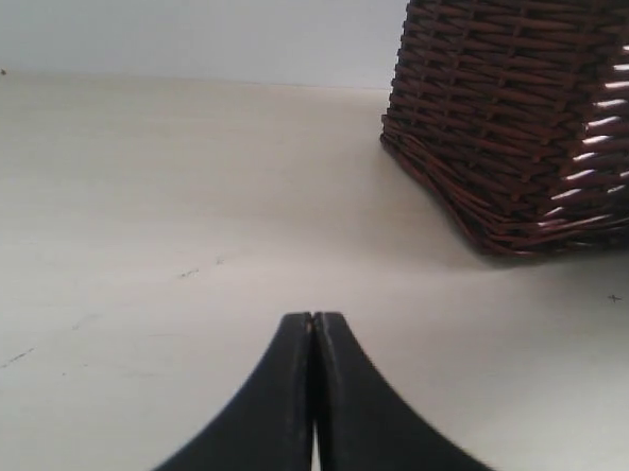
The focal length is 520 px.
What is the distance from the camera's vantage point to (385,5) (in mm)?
601

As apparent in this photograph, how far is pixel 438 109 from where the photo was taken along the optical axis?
1.464 ft

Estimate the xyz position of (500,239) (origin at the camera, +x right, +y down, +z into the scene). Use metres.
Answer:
(0.143, 0.003, 0.405)

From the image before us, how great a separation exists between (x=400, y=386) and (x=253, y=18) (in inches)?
17.92

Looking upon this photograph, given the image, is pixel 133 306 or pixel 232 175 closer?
pixel 133 306

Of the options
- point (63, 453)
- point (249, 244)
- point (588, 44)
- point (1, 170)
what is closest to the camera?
point (63, 453)

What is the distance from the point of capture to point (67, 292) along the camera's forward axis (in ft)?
1.136

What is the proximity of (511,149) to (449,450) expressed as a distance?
0.360m

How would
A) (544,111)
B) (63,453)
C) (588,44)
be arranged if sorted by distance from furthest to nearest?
(544,111) → (588,44) → (63,453)

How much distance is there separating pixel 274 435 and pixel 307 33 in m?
0.602

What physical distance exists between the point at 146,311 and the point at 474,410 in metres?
0.209

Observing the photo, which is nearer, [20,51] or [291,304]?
[291,304]

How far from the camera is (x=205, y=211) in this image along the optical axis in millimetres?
430

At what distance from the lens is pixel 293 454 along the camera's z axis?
67 millimetres

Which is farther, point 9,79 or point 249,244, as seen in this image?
point 9,79

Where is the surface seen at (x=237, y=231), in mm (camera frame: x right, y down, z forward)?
(-61, -3, 413)

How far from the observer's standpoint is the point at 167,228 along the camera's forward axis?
1.338 ft

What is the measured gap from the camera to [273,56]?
62.4cm

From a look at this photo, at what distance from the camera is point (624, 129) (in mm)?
353

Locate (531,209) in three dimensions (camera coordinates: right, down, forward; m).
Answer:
(0.162, -0.020, 0.395)

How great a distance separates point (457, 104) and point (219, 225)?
21.4 cm

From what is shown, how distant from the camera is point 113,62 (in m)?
0.607

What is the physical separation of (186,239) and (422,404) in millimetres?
207
